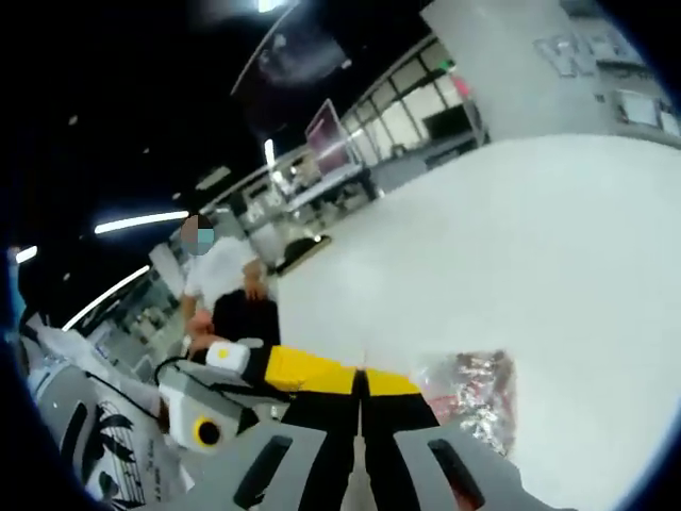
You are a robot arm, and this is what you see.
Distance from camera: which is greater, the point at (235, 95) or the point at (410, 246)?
point at (235, 95)
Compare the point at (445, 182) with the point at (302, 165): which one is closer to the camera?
point at (445, 182)
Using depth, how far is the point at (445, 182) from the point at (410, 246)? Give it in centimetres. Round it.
37
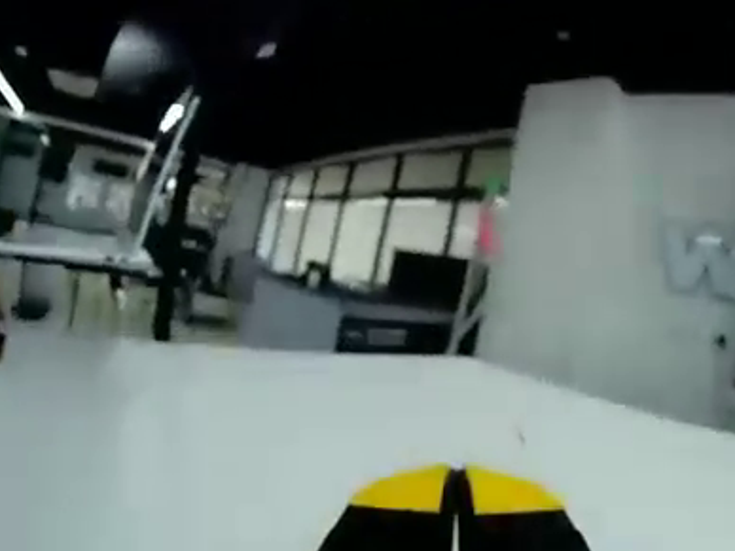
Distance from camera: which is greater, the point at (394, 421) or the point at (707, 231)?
point at (707, 231)
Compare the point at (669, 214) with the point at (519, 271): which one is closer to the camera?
point at (669, 214)
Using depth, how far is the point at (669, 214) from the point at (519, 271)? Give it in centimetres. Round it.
109
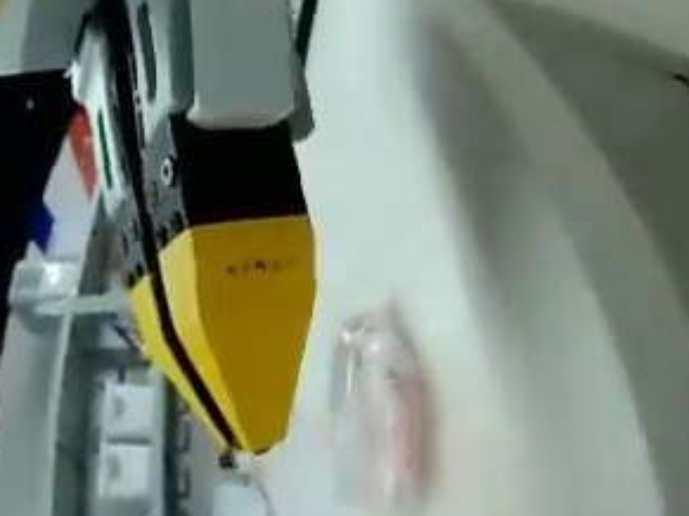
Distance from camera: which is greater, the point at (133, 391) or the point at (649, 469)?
point at (133, 391)
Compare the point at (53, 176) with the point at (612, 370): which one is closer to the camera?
point at (612, 370)
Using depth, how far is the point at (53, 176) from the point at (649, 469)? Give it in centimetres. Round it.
502
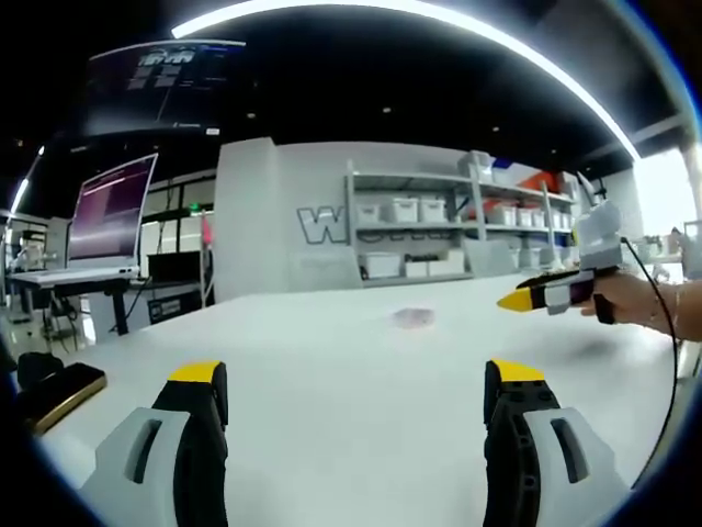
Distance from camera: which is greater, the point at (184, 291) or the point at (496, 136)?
point at (496, 136)
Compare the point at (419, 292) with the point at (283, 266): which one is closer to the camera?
point at (419, 292)
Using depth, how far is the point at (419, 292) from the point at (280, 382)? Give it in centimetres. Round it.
79
